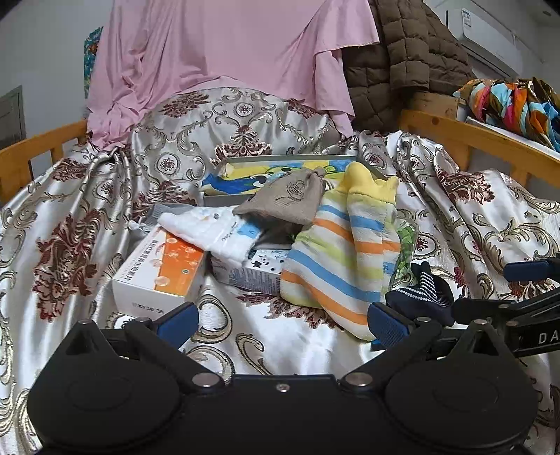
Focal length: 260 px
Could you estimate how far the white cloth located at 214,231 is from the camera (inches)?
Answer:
roughly 11.4 in
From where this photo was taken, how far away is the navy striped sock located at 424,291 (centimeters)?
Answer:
roughly 24.4 cm
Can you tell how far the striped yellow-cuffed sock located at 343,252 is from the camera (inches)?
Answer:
roughly 10.1 in
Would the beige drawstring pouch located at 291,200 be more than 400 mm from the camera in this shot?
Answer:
no
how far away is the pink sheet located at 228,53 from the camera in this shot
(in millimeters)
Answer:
roughly 869 mm
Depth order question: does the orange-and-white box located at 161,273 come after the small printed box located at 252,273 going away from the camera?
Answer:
no
